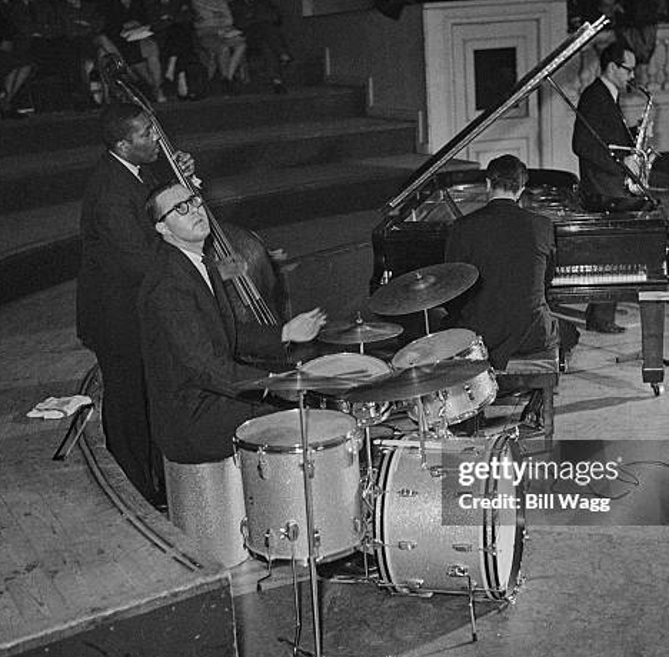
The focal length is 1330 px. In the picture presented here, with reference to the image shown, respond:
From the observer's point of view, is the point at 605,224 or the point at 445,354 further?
the point at 605,224

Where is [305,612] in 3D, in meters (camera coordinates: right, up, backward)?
(-0.10, -0.98, -4.57)

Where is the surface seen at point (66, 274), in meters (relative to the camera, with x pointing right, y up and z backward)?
(-1.52, 0.30, -7.57)

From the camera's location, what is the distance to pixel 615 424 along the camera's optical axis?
21.0 ft

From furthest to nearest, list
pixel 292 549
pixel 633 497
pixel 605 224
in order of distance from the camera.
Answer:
pixel 605 224, pixel 633 497, pixel 292 549

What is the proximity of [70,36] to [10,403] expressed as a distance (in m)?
5.22

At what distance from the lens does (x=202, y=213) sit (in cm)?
467

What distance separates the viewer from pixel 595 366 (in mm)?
7426

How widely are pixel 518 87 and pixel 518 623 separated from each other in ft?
9.66

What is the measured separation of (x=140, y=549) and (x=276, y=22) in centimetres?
816

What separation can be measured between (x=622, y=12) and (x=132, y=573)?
30.6 ft

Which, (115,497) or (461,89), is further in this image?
(461,89)

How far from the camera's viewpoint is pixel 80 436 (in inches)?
191

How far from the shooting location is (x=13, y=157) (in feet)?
29.4

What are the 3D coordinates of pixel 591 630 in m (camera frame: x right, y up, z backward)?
(0.84, -0.99, -4.30)

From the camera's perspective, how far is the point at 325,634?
4.40 metres

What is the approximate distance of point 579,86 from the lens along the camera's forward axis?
37.8 ft

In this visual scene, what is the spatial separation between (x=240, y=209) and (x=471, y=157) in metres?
3.16

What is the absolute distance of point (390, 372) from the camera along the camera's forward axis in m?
4.25

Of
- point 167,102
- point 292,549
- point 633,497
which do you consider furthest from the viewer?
point 167,102

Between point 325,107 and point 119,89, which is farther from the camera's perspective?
point 325,107

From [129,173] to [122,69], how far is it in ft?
1.65

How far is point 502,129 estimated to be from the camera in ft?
37.4
